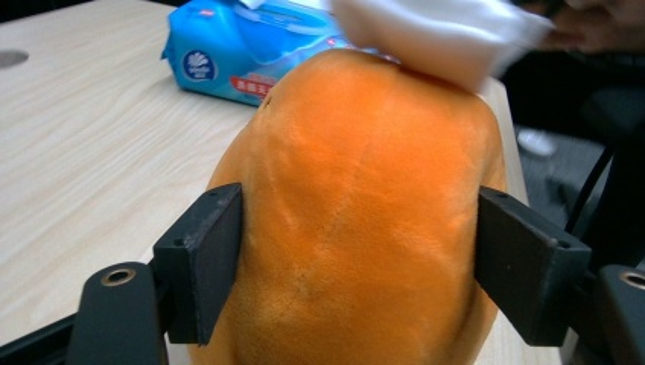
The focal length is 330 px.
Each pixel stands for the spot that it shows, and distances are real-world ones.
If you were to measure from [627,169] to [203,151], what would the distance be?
0.401 meters

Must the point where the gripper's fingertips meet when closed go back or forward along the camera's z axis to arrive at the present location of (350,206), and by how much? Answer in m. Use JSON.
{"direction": "back", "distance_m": 0.038}

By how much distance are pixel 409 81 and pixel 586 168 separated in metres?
1.766

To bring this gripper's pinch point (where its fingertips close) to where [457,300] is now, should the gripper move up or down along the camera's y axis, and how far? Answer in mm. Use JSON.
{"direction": "down", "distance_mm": 21}

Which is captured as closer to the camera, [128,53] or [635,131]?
[635,131]

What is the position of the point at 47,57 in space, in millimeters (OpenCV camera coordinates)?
(-291, -134, 348)

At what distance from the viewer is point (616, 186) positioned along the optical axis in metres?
0.344

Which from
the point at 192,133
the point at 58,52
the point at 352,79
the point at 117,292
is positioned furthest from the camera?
the point at 58,52

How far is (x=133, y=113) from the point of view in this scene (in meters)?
0.288

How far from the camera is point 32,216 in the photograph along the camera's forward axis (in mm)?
199

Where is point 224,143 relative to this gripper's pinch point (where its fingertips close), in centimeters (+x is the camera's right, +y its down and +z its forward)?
(-8.9, -3.9, 15.5)

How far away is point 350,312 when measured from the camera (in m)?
0.074

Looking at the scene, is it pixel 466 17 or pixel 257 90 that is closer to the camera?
pixel 466 17

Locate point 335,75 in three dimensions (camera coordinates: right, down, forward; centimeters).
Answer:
(0.3, -2.8, 8.6)

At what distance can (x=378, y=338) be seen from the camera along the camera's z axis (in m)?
0.075

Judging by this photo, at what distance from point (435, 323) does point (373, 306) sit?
0.016 m

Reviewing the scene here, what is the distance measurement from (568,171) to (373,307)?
170.2cm

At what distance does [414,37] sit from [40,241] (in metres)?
0.223

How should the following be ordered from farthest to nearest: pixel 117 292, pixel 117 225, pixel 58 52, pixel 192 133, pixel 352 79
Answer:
1. pixel 58 52
2. pixel 192 133
3. pixel 117 225
4. pixel 352 79
5. pixel 117 292

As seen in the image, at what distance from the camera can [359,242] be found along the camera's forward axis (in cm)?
7.5

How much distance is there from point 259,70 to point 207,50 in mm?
49

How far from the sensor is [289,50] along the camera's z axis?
273mm

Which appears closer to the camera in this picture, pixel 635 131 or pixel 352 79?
pixel 352 79

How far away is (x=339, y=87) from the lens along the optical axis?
0.084 m

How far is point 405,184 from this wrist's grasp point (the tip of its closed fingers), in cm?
3.9

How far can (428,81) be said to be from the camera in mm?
89

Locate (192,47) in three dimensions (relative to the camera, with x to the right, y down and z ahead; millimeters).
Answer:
(-113, -118, 287)
